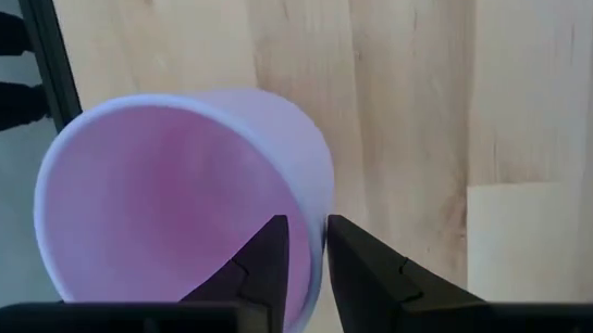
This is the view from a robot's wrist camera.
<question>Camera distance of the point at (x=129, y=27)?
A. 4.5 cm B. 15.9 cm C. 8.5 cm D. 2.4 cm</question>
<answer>B. 15.9 cm</answer>
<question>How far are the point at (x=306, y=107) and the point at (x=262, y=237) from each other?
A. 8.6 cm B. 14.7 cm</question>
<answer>A. 8.6 cm</answer>
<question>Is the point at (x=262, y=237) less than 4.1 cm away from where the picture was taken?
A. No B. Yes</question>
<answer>A. No</answer>
